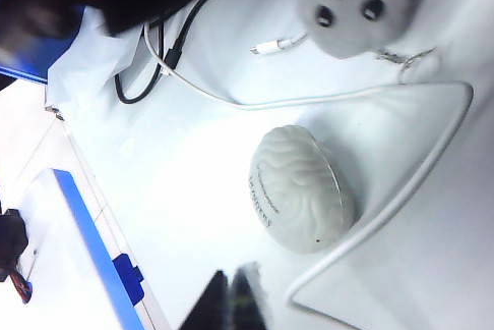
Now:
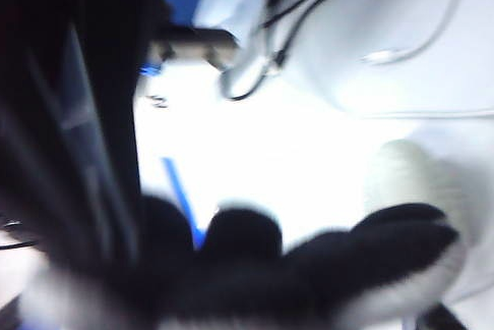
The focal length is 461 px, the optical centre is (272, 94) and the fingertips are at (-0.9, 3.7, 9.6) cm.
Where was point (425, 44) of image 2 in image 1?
[308, 32]
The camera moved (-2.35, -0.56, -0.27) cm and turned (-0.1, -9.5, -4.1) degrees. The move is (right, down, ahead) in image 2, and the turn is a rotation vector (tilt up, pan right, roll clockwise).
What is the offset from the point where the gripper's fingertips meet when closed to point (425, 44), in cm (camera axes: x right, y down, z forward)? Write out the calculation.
Match in image 1: (308, 32)
Lens distortion: small
With the camera's turn undone = (308, 32) rotated by (0.1, 9.5, 4.1) degrees = (391, 35)
Parallax in x = 391 − 425 = -34 px
Pixels from centre = 391 − 272 = 119 px
Depth = (focal length × move right − pixels from centre × move ahead) / parallax = (461 × (-2.35) − 119 × (-0.27)) / (-34) = (-1083.35 − (-32.13)) / (-34) = -1051.22 / (-34) = 30.9 cm
Right of the camera = (x − centre x) × depth / focal length = (425 − 272) × 30.9 / 461 = 10.3 cm
Down from the camera = (y − centre y) × depth / focal length = (44 − 94) × 30.9 / 461 = -3.4 cm
From the fingertips = (right, down, depth) − fingertips = (10.3, -3.4, 30.9) − (-0.9, 3.7, 9.6) = (11.2, -7.1, 21.3) cm
Between the fingers? no
